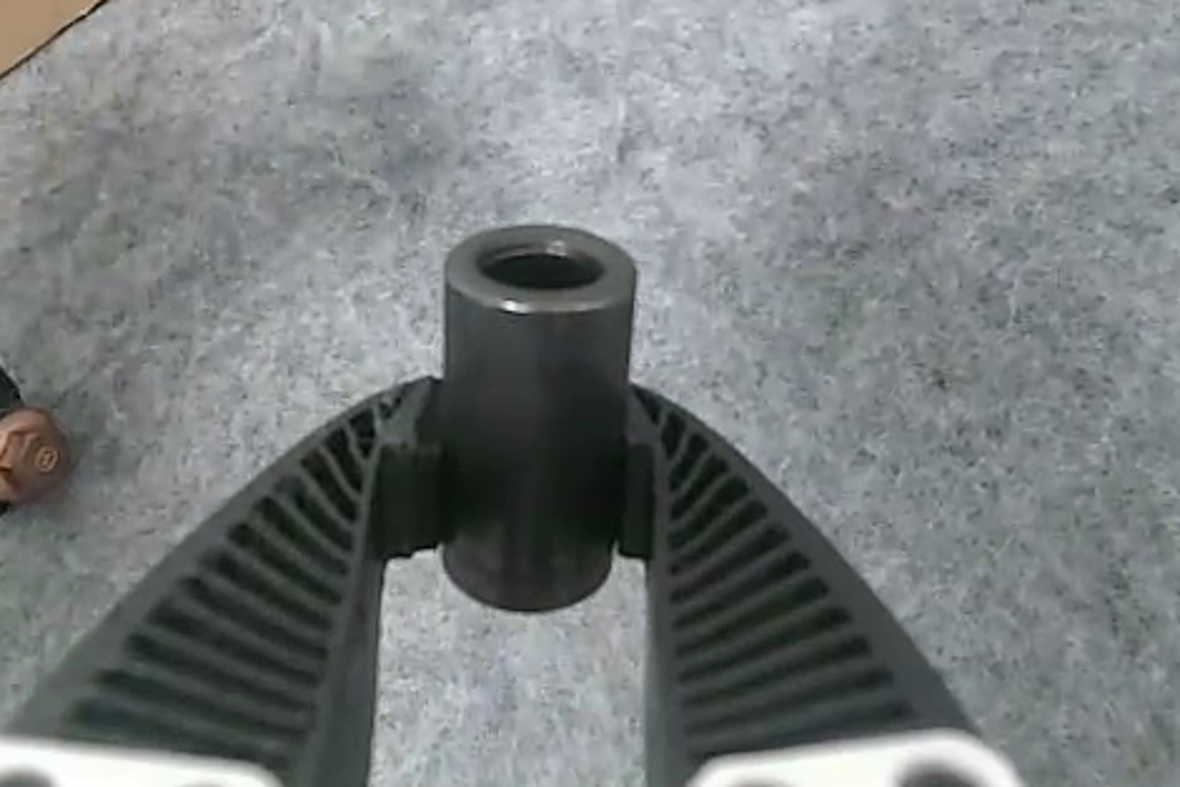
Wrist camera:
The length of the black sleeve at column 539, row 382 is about 4.2 centimeters.
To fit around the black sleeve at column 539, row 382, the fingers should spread 2.0 centimeters.
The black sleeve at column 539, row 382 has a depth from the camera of 11.3 centimeters.
